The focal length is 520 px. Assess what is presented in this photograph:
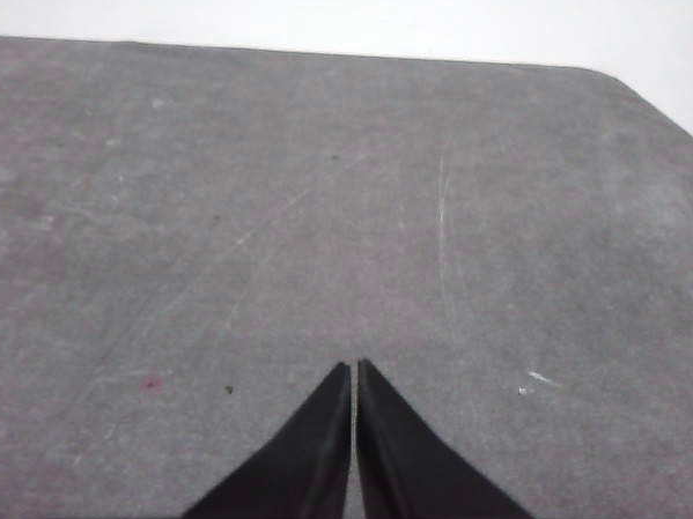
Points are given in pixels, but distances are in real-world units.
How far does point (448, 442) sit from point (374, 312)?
8.8 cm

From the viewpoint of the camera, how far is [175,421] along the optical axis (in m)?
0.239

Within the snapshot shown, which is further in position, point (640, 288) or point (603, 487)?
point (640, 288)

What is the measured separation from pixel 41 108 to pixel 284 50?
1.006 feet

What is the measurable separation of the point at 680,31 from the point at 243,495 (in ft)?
2.665

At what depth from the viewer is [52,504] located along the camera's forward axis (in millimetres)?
206

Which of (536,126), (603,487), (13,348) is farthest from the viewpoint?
(536,126)

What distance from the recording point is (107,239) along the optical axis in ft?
1.114

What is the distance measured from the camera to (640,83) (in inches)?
28.00

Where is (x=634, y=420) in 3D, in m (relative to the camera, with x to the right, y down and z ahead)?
(0.141, 0.079, 0.257)

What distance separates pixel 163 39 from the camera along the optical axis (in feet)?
2.185

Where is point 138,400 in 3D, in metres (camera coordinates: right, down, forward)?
(-0.097, 0.066, 0.246)

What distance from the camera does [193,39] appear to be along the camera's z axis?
667 millimetres

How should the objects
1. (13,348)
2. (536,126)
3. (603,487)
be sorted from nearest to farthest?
(603,487) → (13,348) → (536,126)

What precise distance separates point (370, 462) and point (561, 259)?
0.301 m

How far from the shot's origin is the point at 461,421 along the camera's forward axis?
0.249 metres

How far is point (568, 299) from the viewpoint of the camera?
1.065 feet

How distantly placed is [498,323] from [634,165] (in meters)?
0.277

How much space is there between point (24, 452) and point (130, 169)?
0.245 meters

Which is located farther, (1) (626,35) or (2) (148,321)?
(1) (626,35)

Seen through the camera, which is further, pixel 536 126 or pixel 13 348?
pixel 536 126

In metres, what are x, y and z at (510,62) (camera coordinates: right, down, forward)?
(0.220, -0.263, 0.698)

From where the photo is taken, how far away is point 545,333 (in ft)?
0.984
